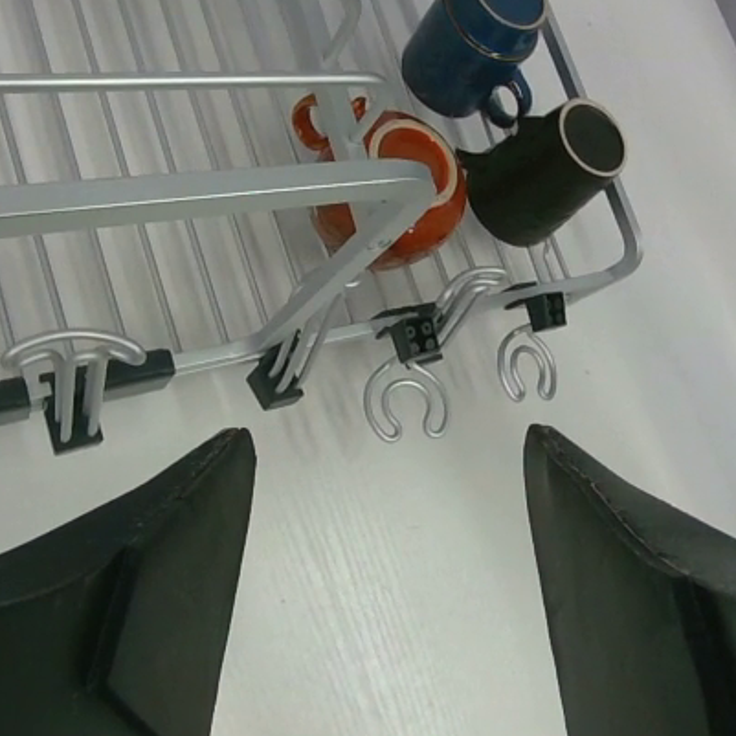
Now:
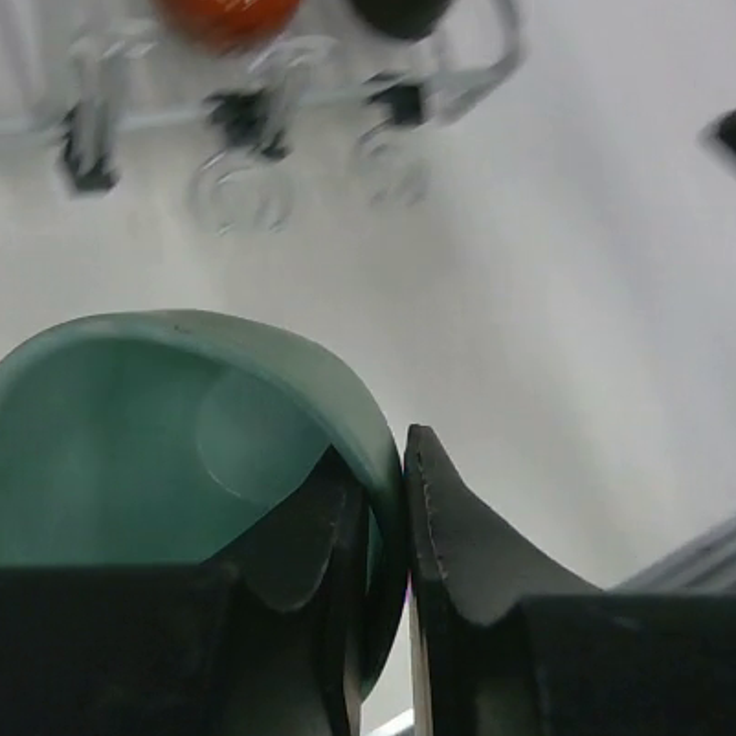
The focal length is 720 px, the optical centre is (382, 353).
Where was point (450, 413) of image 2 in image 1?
hidden
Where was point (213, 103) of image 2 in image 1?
[385, 318]
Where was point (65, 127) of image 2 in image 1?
[268, 349]
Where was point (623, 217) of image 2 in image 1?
[704, 392]
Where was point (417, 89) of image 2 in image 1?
[561, 295]
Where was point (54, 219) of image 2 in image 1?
[217, 422]
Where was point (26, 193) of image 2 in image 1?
[193, 398]
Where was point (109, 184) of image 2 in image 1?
[299, 395]
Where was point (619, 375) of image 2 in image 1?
hidden
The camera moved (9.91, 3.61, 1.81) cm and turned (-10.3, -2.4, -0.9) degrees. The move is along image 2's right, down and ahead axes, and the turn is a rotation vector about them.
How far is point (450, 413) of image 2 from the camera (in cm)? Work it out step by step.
Match in image 1: hidden, so can't triangulate
Depth: about 45.6 cm
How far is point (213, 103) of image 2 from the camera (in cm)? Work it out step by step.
Match in image 1: (385, 318)
Lens distortion: small
With the camera's turn undone = (385, 318) rotated by (10.3, 2.4, 0.9) degrees = (417, 186)
Parallax in x = 417 - 213 = 204 px
Pixels from centre = 417 - 382 = 35 px
Depth = (focal length * move right - pixels from centre * move ahead) / parallax = (720 * 9.91 - 35 * 1.81) / 204 = (7135.2 - 63.35) / 204 = 7071.85 / 204 = 34.7 cm
